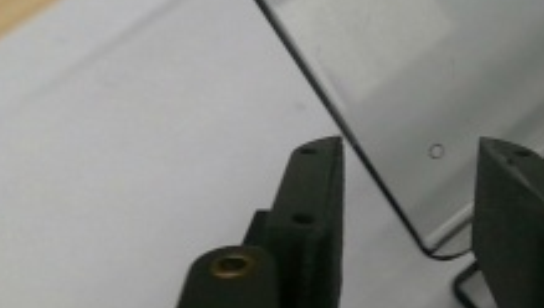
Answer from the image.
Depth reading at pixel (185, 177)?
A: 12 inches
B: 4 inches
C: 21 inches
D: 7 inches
D
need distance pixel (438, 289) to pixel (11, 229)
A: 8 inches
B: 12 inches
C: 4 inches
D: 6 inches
D
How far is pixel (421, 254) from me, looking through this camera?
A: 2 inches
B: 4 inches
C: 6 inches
C
